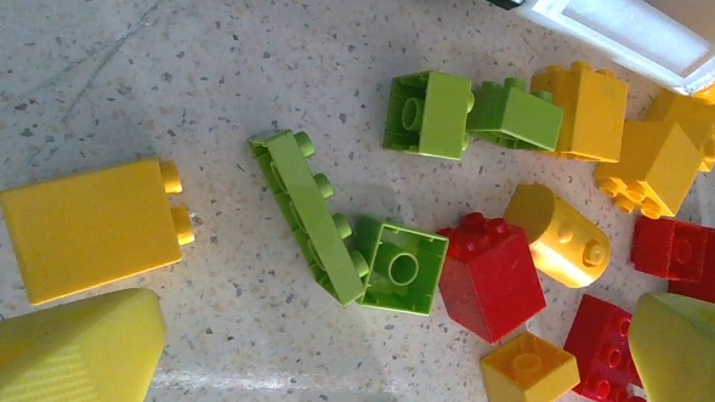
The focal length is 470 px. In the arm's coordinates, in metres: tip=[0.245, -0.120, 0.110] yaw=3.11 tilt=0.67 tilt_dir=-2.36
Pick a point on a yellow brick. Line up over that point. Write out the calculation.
Yellow brick: pixel (88, 230)
Going straight down, the gripper lands at: (273, 229)
Offset right in the image ~ -0.058 m
Offset up in the image ~ 0.010 m
Image right, in the arm's axes = (cos(yaw), sin(yaw)) = (cos(3.11), sin(3.11)) = (-1.000, 0.032)
Image up, in the arm's axes = (-sin(yaw), cos(yaw)) = (-0.032, -1.000)
Move = offset right * image right + offset up * image up = -0.058 * (-1.000, 0.032) + 0.010 * (-0.032, -1.000) = (0.058, -0.012) m
New position = tip + move = (0.245, -0.120) + (0.058, -0.012) = (0.303, -0.132) m
Length of the move = sqrt(0.058**2 + (-0.012)**2) = 0.059 m
Lined up before moving (within 0.02 m)? 0.059 >= 0.02, so no
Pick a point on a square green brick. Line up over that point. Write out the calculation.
Square green brick: pixel (430, 102)
Going straight down, the gripper lands at: (273, 229)
Offset right in the image ~ 0.050 m
Offset up in the image ~ 0.049 m
Image right, in the arm's axes = (cos(yaw), sin(yaw)) = (cos(3.11), sin(3.11)) = (-1.000, 0.032)
Image up, in the arm's axes = (-sin(yaw), cos(yaw)) = (-0.032, -1.000)
Move = offset right * image right + offset up * image up = 0.050 * (-1.000, 0.032) + 0.049 * (-0.032, -1.000) = (-0.052, -0.047) m
New position = tip + move = (0.245, -0.120) + (-0.052, -0.047) = (0.193, -0.167) m
Length of the move = sqrt((-0.052)**2 + (-0.047)**2) = 0.070 m
Lined up before moving (within 0.02 m)? 0.070 >= 0.02, so no
